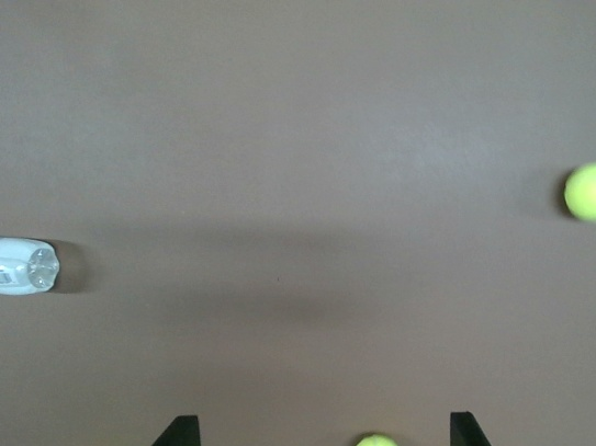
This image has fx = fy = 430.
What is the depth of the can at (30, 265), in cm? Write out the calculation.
Real span ≈ 7.0 cm
Endpoints: (30, 239), (30, 294)
Apparent span = 294 - 239 = 55 px
Distance from the camera = focal length · real span / apparent span = 430 · 7.0 / 55 = 54.7 cm
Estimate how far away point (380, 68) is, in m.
0.53
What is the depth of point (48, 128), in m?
0.55
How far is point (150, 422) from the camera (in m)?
0.63
